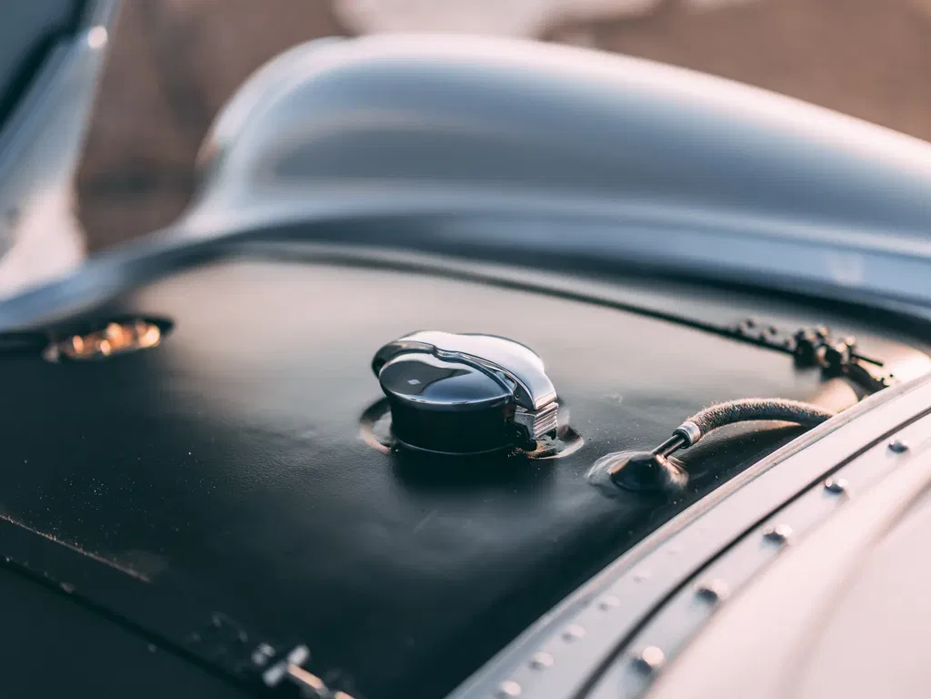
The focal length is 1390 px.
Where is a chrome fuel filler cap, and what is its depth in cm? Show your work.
Pixel: (465, 391)
Edges: (375, 375), (557, 409)
Size in the image = sqrt((557 - 375)^2 + (409 - 375)^2) = 185 px
True size: about 9.5 cm
Depth = focal length * true size / size in the image = 1390 * 9.5 / 185 = 71.4 cm
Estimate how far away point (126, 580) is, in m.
0.641
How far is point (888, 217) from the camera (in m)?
0.911
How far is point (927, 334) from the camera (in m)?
0.841
